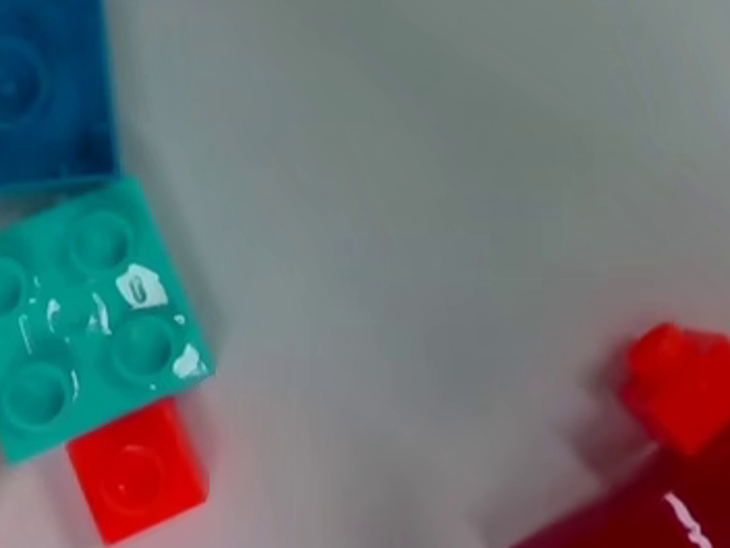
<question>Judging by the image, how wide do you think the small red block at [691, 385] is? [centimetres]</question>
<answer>1.8</answer>
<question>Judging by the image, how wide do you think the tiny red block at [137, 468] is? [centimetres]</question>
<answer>1.6</answer>
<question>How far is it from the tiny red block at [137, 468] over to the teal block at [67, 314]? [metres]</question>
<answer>0.024</answer>
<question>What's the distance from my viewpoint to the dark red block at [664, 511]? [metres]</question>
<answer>0.181</answer>
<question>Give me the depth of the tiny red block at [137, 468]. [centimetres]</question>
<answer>17.7</answer>
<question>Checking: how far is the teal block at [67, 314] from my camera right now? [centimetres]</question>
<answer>17.8</answer>
